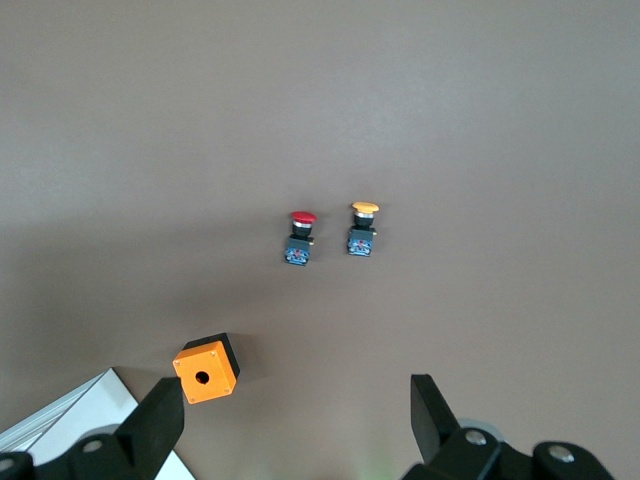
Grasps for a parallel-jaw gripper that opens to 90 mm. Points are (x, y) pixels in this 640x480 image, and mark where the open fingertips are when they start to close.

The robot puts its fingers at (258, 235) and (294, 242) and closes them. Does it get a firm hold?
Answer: No

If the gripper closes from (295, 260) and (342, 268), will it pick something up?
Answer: No

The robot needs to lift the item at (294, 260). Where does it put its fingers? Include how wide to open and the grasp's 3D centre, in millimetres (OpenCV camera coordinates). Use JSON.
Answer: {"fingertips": [[283, 234], [319, 240]], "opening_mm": 57, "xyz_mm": [-32, -6, 600]}

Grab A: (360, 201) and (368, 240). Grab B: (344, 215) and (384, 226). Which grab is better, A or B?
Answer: B

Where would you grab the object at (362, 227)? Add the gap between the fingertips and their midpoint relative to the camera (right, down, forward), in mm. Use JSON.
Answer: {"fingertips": [[344, 225], [380, 230]], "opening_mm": 56, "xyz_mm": [62, -21, 595]}

